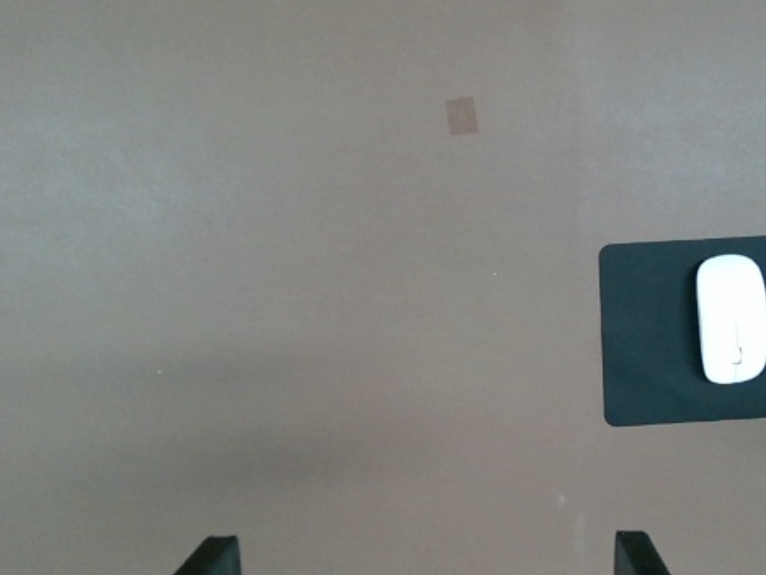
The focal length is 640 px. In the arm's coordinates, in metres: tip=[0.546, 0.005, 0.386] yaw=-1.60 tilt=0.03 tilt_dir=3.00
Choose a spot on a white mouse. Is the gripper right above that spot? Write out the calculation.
White mouse: at (732, 291)
Spot straight below the gripper: (460, 324)
Offset right in the picture: about 0.230 m
Offset up in the picture: about 0.028 m
Picture right, in the arm's axes = (cos(yaw), sin(yaw)) = (cos(-1.60), sin(-1.60)) = (-0.029, -1.000)
Picture up, in the arm's axes = (-sin(yaw), cos(yaw)) = (1.000, -0.029)
Move = offset right * picture right + offset up * picture up = 0.230 * (-0.029, -1.000) + 0.028 * (1.000, -0.029) = (0.021, -0.231) m
Goal = tip + move = (0.546, 0.005) + (0.021, -0.231) = (0.567, -0.226) m
Distance to move = sqrt(0.021^2 + (-0.231)^2) = 0.232 m
Lined up (within 0.02 m)? 0.232 >= 0.02, so no
